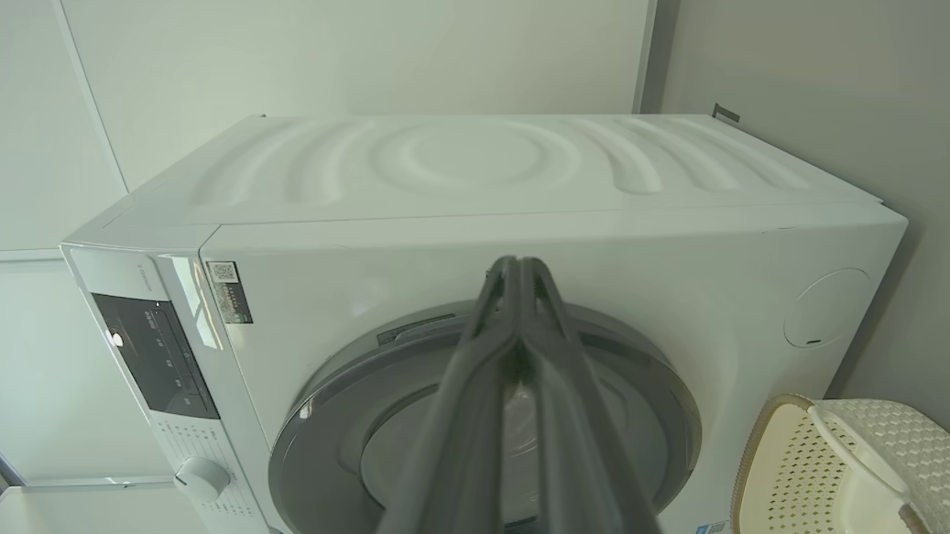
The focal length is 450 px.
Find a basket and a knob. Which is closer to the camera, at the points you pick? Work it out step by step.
Basket: at (889, 462), depth ~ 38.8 cm
Knob: at (200, 478), depth ~ 45.9 cm
Comparison: 38.8 < 45.9
Closer: basket
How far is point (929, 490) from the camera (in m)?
0.368
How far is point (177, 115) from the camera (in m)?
0.858
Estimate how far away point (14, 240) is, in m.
0.944
